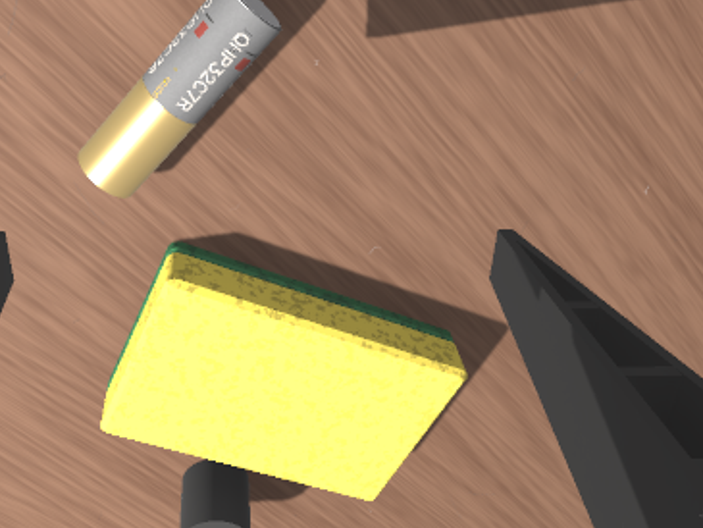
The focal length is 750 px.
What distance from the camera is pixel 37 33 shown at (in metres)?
0.206

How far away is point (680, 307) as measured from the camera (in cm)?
30.4

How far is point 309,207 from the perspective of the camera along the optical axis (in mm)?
254

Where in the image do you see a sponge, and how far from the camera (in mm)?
(278, 374), 261 mm

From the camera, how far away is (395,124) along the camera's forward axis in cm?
24.1

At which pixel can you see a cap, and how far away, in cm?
(214, 513), 29.5 cm

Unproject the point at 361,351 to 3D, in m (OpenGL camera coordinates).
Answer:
(0.003, -0.030, -0.261)

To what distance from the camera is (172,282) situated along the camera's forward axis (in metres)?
0.234

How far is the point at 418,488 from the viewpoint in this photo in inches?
13.60

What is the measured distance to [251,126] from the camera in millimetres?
233

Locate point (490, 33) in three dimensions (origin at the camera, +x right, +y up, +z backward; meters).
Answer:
(0.041, 0.070, -0.228)

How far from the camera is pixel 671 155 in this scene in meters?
0.263

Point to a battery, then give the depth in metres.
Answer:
(178, 89), 0.201 metres
